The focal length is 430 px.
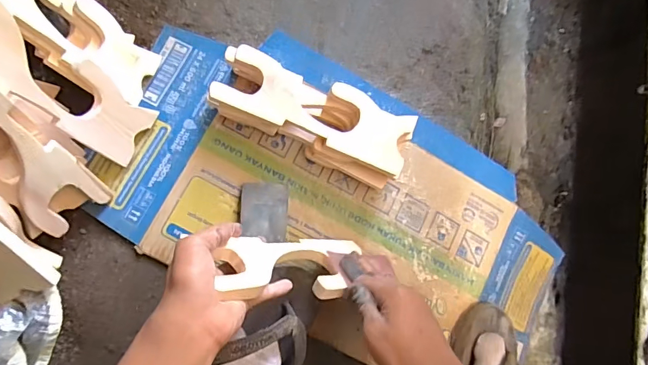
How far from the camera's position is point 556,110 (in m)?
0.808

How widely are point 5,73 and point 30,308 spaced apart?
0.234 m

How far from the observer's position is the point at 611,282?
0.675 meters

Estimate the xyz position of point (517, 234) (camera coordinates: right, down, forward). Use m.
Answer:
(0.258, 0.069, 0.591)

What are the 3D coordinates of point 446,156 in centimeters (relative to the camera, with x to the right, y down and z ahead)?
(15.9, -3.5, 56.9)

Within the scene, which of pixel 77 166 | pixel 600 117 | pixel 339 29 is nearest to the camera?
pixel 77 166

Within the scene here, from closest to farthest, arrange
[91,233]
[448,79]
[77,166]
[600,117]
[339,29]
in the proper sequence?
1. [77,166]
2. [91,233]
3. [339,29]
4. [448,79]
5. [600,117]

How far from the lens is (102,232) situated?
46.1 centimetres

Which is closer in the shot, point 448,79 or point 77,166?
point 77,166

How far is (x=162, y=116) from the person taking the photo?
1.622ft

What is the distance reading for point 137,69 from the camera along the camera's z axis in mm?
478

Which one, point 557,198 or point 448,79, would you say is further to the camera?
point 557,198

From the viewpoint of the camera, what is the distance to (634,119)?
66.9cm

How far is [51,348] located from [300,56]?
0.431 meters

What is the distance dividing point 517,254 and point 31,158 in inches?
22.91

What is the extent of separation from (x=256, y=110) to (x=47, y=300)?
11.67 inches

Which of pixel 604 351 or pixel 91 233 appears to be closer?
pixel 91 233

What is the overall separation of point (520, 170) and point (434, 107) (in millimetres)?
293

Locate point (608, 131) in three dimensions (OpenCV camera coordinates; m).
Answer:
(0.460, -0.083, 0.721)

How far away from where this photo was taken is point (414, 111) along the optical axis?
22.43 inches

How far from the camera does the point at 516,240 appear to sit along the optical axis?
59.0 cm

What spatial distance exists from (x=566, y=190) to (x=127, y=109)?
0.736 meters

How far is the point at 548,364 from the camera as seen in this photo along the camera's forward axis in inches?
29.09
